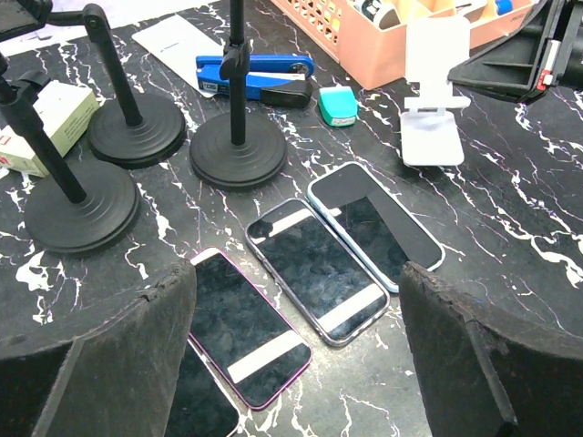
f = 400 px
approach-axis distance from the jaw tips to the dark rectangular phone seen at (385, 236): 0.165 m
range to the small box seen at (66, 105) from gripper tips: 0.417 m
the dark rectangular phone seen at (385, 236) horizontal side vs hand: right
